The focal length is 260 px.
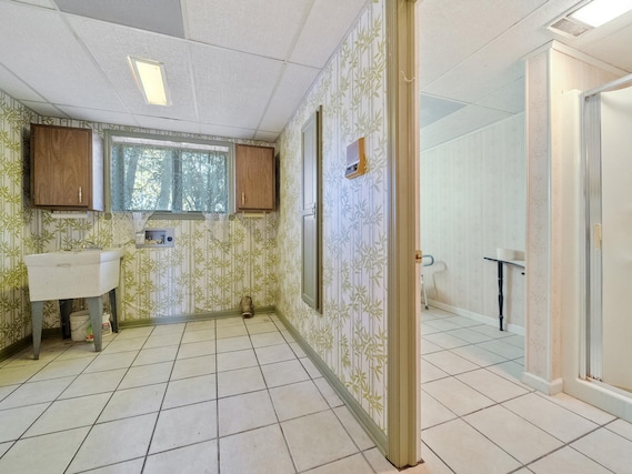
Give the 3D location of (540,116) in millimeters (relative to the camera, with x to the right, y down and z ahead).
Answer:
(1517, -826, 1848)

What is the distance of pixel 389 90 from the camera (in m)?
1.22

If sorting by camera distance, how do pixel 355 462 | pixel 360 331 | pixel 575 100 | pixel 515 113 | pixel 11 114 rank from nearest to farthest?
pixel 355 462, pixel 360 331, pixel 575 100, pixel 11 114, pixel 515 113

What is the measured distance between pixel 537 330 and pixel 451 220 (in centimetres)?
200

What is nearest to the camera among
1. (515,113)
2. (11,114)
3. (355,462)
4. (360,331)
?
(355,462)

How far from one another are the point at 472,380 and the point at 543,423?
437 millimetres

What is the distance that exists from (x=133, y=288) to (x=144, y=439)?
203 cm

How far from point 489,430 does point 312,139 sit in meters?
2.17

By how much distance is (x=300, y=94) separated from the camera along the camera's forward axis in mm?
2291

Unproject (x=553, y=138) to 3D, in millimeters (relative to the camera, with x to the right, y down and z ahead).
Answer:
(1561, -655, 1800)

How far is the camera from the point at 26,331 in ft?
7.55

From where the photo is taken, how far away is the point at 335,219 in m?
1.77

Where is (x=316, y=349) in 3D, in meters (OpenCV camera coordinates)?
(-0.01, 0.90, 2.08)

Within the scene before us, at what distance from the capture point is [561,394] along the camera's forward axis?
1.78 meters

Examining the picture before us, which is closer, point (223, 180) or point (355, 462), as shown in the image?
point (355, 462)

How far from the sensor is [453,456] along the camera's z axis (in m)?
1.26

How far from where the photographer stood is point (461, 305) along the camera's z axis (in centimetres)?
345

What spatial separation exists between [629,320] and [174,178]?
13.0 feet

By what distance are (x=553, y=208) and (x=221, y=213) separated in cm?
306

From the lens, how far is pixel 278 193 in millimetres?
3317

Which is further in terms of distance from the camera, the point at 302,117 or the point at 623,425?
the point at 302,117

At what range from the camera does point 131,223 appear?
9.30ft
